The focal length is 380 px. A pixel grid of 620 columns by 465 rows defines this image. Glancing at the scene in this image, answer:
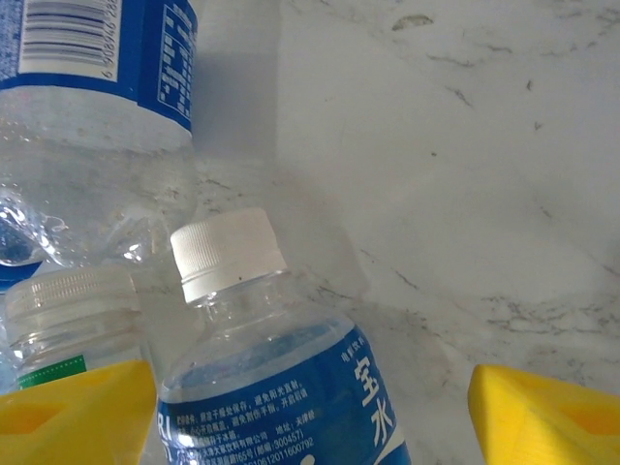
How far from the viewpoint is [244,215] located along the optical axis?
106 mm

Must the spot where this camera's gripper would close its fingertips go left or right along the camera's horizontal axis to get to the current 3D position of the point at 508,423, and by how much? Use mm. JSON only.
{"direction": "right", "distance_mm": 40}

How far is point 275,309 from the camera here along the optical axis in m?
0.110

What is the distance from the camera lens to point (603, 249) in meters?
0.131

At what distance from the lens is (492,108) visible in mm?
137

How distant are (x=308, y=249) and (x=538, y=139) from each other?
0.301 feet

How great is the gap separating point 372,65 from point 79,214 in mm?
112

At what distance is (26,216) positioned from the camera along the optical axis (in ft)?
0.333

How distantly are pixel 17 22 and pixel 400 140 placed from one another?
0.394 ft

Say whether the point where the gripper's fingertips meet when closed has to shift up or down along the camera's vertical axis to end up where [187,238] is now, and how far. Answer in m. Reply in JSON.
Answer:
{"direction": "up", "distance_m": 0.035}

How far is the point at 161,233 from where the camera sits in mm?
119

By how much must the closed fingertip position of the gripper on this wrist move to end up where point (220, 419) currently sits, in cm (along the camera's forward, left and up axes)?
(-0.6, 2.1, -0.6)

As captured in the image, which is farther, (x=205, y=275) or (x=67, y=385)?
(x=205, y=275)

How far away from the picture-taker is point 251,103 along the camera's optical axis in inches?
5.91

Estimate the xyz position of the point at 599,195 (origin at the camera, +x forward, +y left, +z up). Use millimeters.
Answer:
(132, -101, 14)

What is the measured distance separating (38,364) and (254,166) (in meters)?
0.098

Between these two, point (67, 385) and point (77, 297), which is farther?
point (77, 297)

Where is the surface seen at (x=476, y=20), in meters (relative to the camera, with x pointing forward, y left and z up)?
(0.139, -0.061, 0.079)

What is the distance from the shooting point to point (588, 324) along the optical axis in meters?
0.131

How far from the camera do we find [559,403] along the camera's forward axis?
71mm

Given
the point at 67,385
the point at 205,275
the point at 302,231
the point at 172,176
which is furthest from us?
the point at 302,231

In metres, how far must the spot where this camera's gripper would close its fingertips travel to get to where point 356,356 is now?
0.014

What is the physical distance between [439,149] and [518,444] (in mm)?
98

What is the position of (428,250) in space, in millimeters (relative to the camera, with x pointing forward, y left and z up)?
(139, -43, -5)

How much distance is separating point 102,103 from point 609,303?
17.3 centimetres

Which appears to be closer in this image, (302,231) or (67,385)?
(67,385)

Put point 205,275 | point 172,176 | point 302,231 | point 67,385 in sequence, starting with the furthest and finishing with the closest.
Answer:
point 302,231
point 172,176
point 205,275
point 67,385
